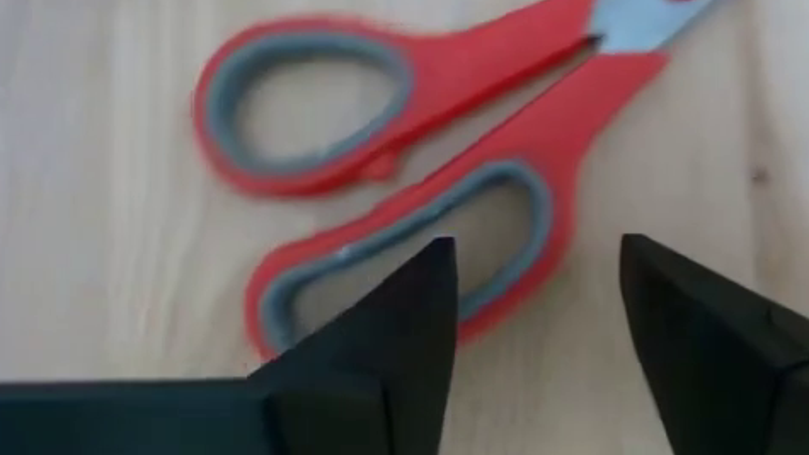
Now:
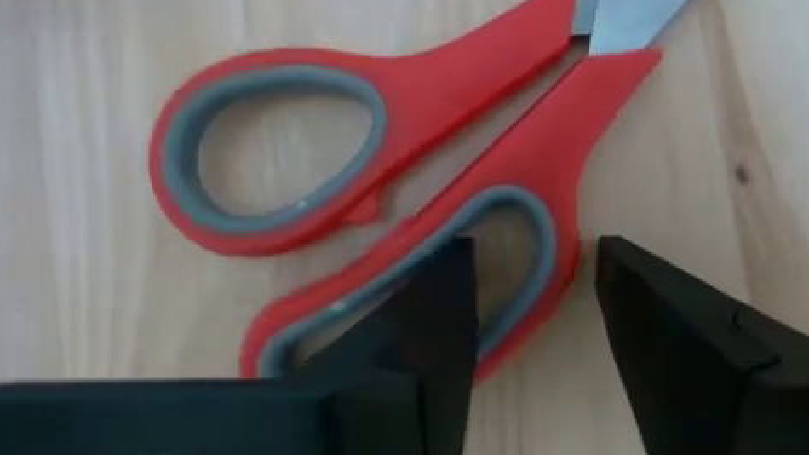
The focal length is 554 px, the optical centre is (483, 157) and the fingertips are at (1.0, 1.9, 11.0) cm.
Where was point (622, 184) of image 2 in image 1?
[629, 173]
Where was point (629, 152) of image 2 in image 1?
[639, 144]
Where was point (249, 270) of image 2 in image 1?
[269, 209]
